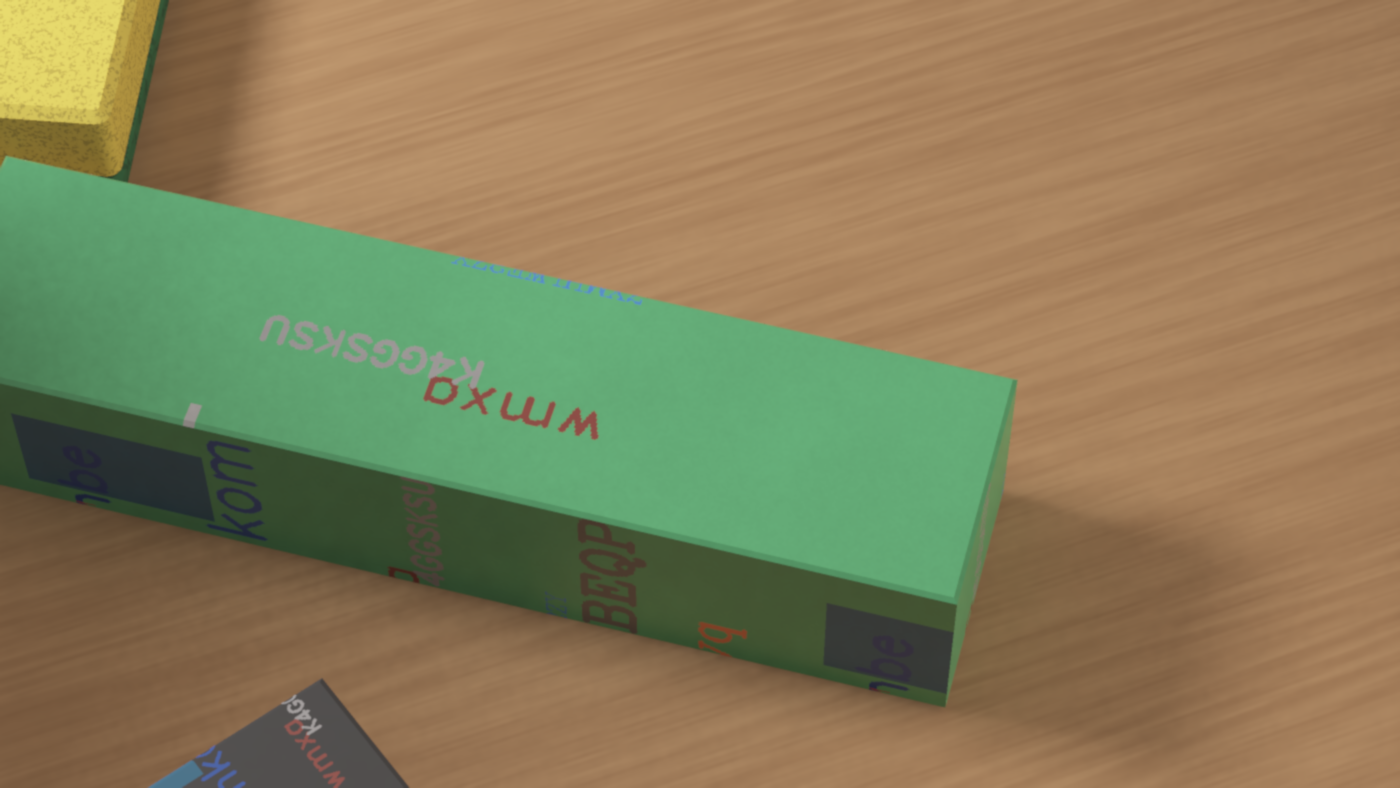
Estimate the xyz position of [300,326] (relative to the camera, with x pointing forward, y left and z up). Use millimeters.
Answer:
(654, 72, 12)

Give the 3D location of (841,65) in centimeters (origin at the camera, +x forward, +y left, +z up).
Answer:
(73.7, -2.9, 6.7)

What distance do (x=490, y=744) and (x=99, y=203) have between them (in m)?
0.125

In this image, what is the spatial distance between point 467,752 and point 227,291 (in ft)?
0.311

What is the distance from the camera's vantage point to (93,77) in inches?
27.62

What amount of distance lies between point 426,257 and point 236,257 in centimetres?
3.5

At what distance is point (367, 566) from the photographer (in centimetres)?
66.7

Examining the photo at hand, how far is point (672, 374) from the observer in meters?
0.648

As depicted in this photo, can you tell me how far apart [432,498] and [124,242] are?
0.258 ft

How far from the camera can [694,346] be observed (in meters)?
0.652

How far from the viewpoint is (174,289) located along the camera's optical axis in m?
0.659

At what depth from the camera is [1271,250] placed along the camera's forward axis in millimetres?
711

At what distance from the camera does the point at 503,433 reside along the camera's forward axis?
2.104ft

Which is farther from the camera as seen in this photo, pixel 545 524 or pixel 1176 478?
pixel 1176 478

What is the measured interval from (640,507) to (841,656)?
47 mm

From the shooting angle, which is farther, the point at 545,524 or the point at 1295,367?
the point at 1295,367

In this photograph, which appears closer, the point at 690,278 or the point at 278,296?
the point at 278,296

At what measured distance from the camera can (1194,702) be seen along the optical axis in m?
0.654

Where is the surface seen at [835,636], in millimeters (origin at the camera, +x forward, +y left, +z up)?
(642, -24, -43)

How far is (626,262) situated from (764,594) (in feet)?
0.323

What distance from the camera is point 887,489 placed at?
2.082 feet
